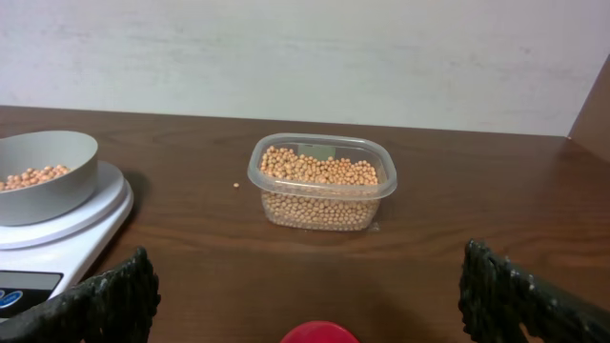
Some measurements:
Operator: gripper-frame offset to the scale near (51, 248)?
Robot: Move the gripper 9.0 inches left, 4.3 inches down and 6.0 inches forward.
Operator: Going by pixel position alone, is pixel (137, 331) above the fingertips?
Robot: Nope.
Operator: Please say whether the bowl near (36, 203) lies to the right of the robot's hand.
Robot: Nope
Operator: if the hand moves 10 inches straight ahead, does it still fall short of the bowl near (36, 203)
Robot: Nope
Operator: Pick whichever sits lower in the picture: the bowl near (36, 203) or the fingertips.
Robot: In the picture, the fingertips appear lower than the bowl near (36, 203).
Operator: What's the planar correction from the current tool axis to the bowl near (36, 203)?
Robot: In the end effector's frame, pointing the fingers straight at the bowl near (36, 203) calls for a shift of 9.0 inches left and 2.5 inches down.
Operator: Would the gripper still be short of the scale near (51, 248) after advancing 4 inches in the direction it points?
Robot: Yep
